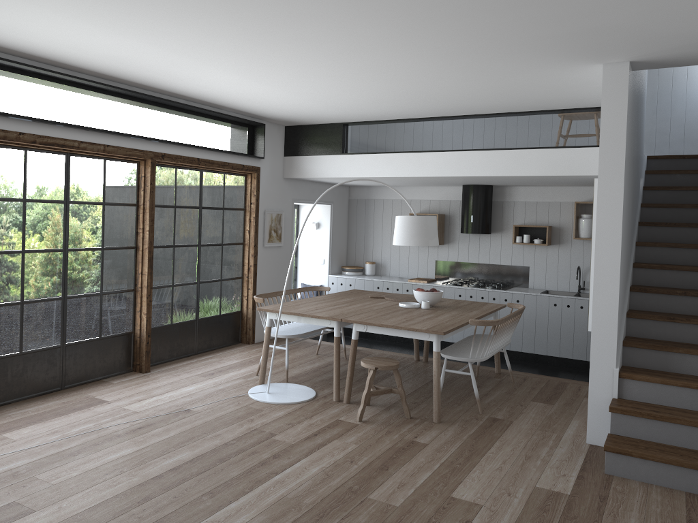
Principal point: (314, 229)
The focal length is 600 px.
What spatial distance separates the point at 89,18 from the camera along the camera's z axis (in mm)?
3793

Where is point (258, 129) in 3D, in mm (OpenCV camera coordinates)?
(-717, -1272, 7639)

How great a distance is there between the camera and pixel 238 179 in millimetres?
7505

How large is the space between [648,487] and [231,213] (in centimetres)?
512

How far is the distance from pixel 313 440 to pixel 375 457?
1.67 feet

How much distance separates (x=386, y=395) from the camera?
18.4 feet

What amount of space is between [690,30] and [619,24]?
46 centimetres

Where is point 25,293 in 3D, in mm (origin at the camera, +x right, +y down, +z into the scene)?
(-2447, 548, 5109)

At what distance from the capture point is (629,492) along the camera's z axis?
3.72 metres

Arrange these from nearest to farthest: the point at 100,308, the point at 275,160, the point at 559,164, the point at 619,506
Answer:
the point at 619,506, the point at 100,308, the point at 559,164, the point at 275,160

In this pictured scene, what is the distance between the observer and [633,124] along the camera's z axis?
500 cm

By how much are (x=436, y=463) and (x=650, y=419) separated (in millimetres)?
1483

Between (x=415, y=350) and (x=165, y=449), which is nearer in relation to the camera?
(x=165, y=449)

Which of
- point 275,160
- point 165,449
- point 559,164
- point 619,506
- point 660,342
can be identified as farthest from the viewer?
point 275,160

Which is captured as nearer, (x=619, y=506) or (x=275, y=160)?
(x=619, y=506)

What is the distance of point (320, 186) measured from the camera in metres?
8.93

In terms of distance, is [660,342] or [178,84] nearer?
[660,342]

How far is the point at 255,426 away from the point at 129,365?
203 cm

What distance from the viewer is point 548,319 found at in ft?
25.0

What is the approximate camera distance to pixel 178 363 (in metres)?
6.53

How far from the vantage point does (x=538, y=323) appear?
25.2 ft

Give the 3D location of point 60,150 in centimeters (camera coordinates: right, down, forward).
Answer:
(-222, -69, 526)

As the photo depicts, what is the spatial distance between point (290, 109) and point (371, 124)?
1.21 m
